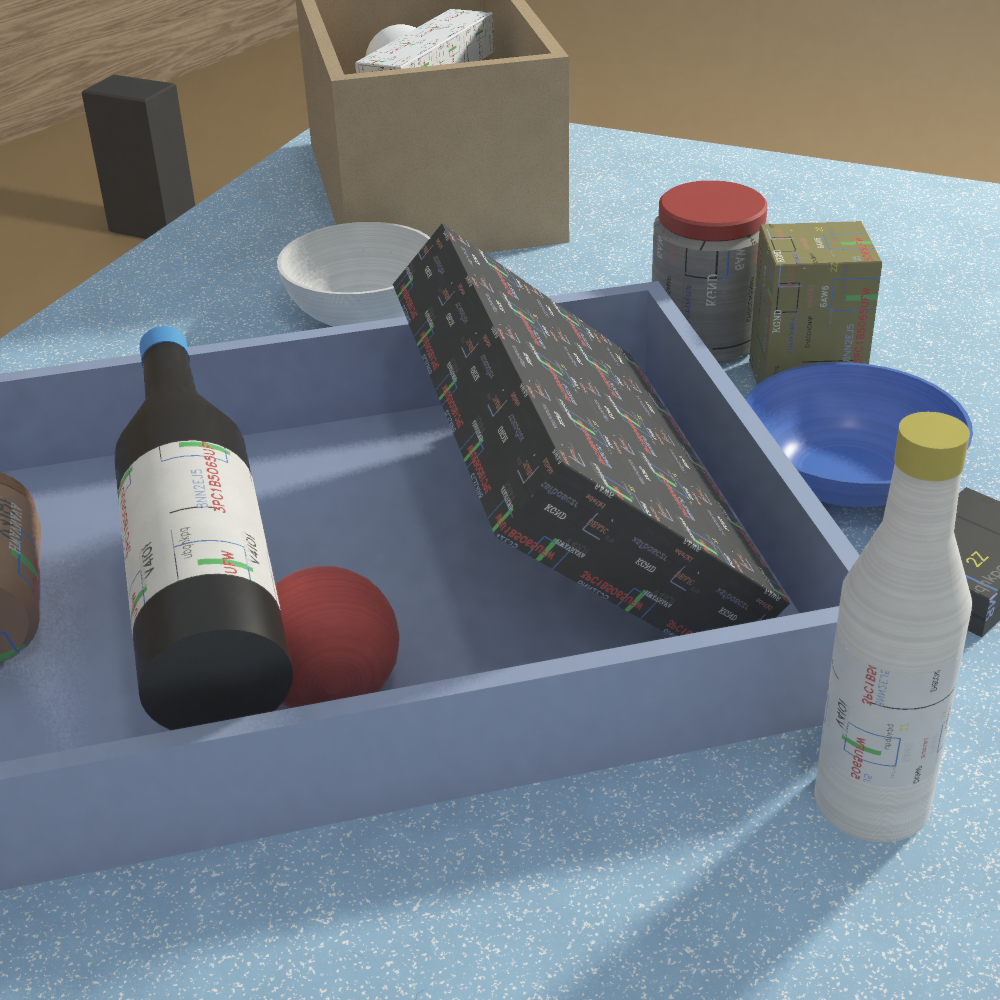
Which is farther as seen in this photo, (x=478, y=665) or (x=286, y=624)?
(x=478, y=665)

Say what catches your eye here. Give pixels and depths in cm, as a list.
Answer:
- bowl (349, 269): 126.5 cm

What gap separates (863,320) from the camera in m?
1.059

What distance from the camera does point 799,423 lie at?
105.1 cm

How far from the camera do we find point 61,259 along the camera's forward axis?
10.556 feet

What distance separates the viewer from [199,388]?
3.451 feet

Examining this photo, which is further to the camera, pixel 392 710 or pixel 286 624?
pixel 286 624

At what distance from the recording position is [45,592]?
0.938 metres

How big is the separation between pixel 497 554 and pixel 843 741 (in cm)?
29.5

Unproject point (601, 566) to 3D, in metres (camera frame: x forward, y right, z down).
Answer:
(0.795, 0.055, 0.036)

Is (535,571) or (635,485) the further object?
(535,571)

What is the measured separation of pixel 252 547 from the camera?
0.776 metres

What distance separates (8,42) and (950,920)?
3.563 meters

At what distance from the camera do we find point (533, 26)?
1.304 metres

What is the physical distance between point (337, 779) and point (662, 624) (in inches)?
7.97

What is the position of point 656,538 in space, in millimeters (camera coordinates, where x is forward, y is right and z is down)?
(794, 84, 21)

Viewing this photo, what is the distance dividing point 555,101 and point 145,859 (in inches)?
29.85

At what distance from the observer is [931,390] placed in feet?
3.373
